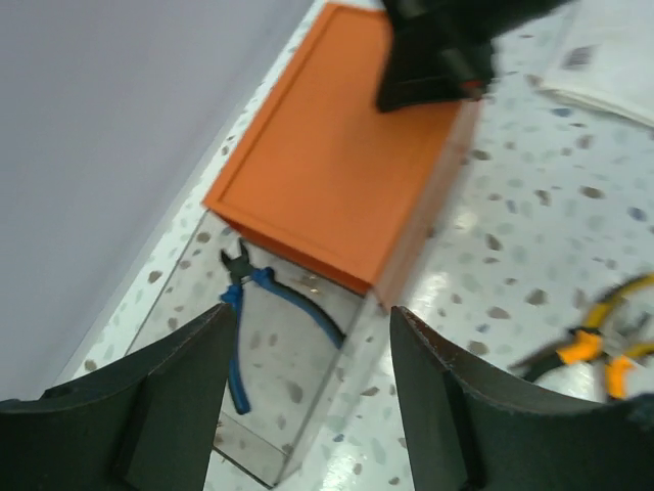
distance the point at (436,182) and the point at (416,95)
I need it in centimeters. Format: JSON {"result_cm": 7.9}
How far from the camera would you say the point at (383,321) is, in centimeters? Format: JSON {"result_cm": 41.7}
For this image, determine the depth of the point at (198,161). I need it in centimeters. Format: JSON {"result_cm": 54.9}
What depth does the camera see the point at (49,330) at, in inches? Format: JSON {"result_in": 18.1}
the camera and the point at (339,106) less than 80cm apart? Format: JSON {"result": true}
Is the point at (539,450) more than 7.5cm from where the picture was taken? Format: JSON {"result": false}
